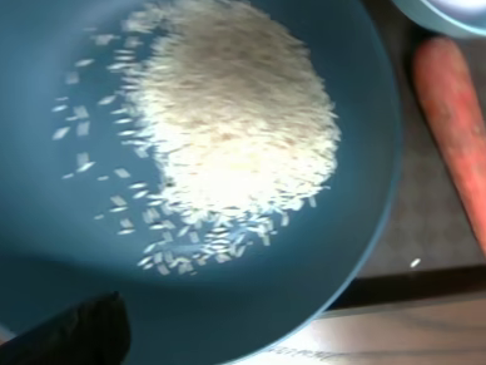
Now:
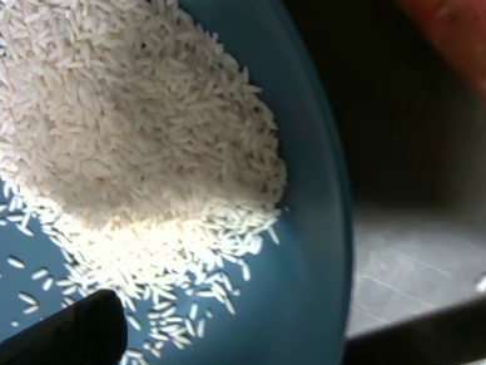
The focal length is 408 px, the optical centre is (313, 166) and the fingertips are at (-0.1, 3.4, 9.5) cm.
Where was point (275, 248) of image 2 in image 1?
[310, 209]
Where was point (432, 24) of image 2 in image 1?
[435, 115]
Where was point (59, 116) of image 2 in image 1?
[220, 90]
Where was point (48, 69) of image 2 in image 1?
[223, 62]
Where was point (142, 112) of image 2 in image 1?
[268, 105]
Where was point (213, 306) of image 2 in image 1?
[254, 238]
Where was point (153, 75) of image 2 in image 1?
[282, 88]
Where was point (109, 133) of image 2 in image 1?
[243, 110]
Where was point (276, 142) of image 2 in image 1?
[335, 147]
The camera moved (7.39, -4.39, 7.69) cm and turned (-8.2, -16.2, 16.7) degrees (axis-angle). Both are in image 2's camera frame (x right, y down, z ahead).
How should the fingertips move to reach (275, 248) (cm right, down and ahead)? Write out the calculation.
Match in image 1: (310, 209)
Lens distortion: small
With the camera's turn undone = (310, 209) rotated by (8.2, 16.2, -16.7) degrees = (431, 133)
Parallax in x = 431 − 275 = 156 px
Pixels from centre = 431 − 313 = 118 px
Depth = (focal length × move right − pixels from centre × move ahead) / parallax = (408 × 7.39 − 118 × 7.69) / 156 = (3015.12 − 907.42) / 156 = 2107.7 / 156 = 13.5 cm
Right of the camera = (x − centre x) × depth / focal length = (275 − 313) × 13.5 / 408 = -1.3 cm
Down from the camera = (y − centre y) × depth / focal length = (248 − 166) × 13.5 / 408 = 2.7 cm
From the fingertips = (right, down, depth) − fingertips = (-1.3, 2.7, 13.5) − (-0.1, 3.4, 9.5) = (-1.2, -0.7, 4.0) cm
Between the fingers? no
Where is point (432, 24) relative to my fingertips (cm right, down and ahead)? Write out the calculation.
Match in image 1: (435, 115)
Lens distortion: small
With the camera's turn undone = (435, 115) rotated by (8.2, 16.2, -16.7) degrees = (548, -15)
Parallax in x = 548 − 432 = 116 px
Pixels from centre = 548 − 313 = 235 px
Depth = (focal length × move right − pixels from centre × move ahead) / parallax = (408 × 7.39 − 235 × 7.69) / 116 = (3015.12 − 1807.15) / 116 = 1207.97 / 116 = 10.4 cm
Right of the camera = (x − centre x) × depth / focal length = (432 − 313) × 10.4 / 408 = 3.0 cm
Down from the camera = (y − centre y) × depth / focal length = (24 − 166) × 10.4 / 408 = -3.6 cm
From the fingertips = (right, down, depth) − fingertips = (3.0, -3.6, 10.4) − (-0.1, 3.4, 9.5) = (3.1, -7.0, 0.9) cm
Between the fingers? no
